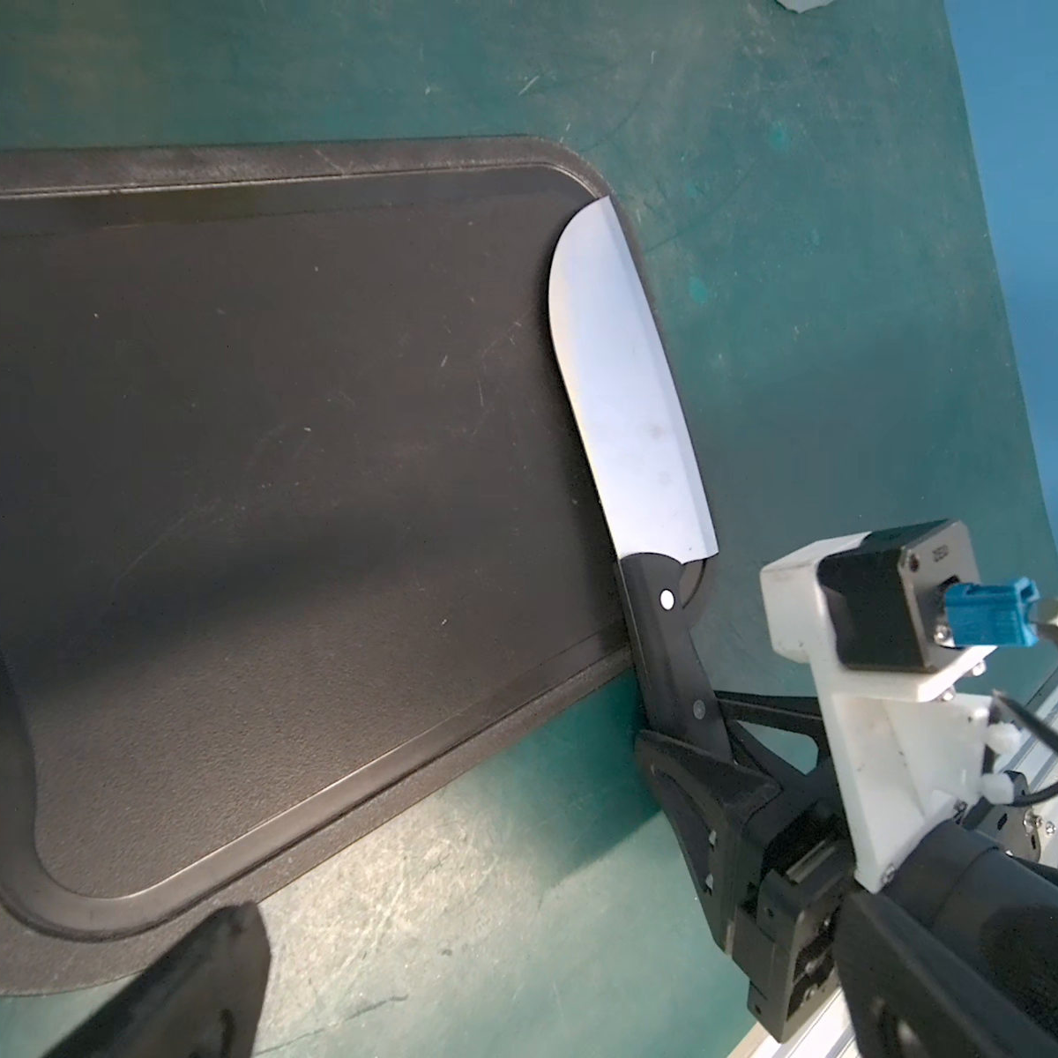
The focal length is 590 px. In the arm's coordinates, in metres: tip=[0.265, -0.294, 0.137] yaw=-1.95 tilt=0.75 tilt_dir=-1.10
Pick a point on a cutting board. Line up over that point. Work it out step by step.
Cutting board: pixel (177, 503)
Going straight down, the gripper lands at: (366, 743)
Offset right in the image ~ -0.056 m
Offset up in the image ~ 0.072 m
Image right, in the arm's axes = (cos(yaw), sin(yaw)) = (cos(-1.95), sin(-1.95)) = (-0.370, -0.929)
Image up, in the arm's axes = (-sin(yaw), cos(yaw)) = (0.929, -0.370)
Move = offset right * image right + offset up * image up = -0.056 * (-0.370, -0.929) + 0.072 * (0.929, -0.370) = (0.088, 0.025) m
New position = tip + move = (0.265, -0.294) + (0.088, 0.025) = (0.353, -0.269) m
Length of the move = sqrt(0.088**2 + 0.025**2) = 0.091 m
Lined up before moving (within 0.02 m)? 0.091 >= 0.02, so no
